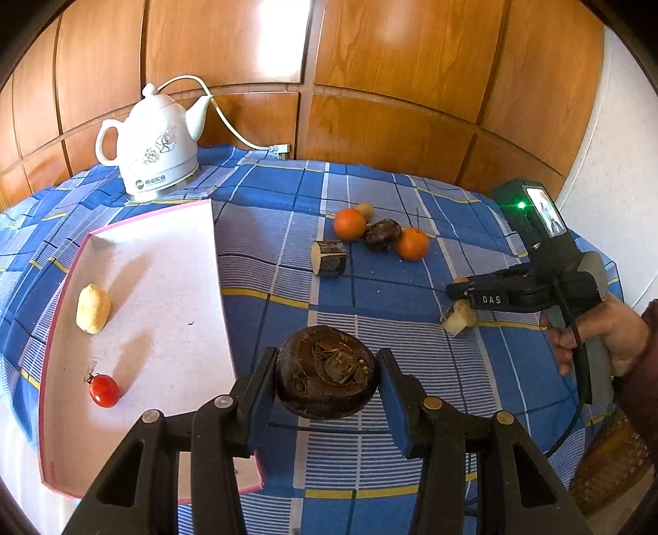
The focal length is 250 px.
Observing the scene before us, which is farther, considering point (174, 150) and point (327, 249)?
point (174, 150)

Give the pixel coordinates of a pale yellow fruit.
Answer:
(93, 309)

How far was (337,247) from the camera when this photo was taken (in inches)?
9.38

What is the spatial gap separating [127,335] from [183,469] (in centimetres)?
12.6

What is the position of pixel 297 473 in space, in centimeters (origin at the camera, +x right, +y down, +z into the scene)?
(-1.9, 12.1, 13.1)

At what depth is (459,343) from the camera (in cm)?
22.0

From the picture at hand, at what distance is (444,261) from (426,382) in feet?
0.594

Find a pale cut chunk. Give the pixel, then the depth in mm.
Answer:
(459, 318), 214 mm

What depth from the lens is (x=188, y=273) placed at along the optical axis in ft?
0.743

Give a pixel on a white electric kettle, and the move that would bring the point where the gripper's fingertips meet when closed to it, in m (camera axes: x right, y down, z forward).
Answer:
(158, 159), offset (-0.258, -0.232, 0.159)

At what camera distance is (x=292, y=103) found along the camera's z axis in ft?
1.336

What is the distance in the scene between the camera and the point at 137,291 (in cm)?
20.3

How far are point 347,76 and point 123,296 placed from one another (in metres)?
0.511

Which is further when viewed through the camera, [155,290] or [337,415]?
[155,290]

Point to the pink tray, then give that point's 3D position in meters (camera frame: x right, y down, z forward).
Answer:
(165, 288), at (-0.158, 0.002, 0.211)

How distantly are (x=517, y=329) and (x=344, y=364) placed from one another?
0.879 ft

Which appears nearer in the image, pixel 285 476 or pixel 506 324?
pixel 285 476

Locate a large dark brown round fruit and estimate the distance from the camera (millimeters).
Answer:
(327,377), 95 millimeters

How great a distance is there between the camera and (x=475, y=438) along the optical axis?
0.058 metres

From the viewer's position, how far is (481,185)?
1.704ft

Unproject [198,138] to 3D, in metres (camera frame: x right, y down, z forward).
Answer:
(-0.221, -0.255, 0.338)

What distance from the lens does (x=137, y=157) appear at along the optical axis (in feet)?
0.883

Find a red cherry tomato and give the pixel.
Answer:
(104, 390)
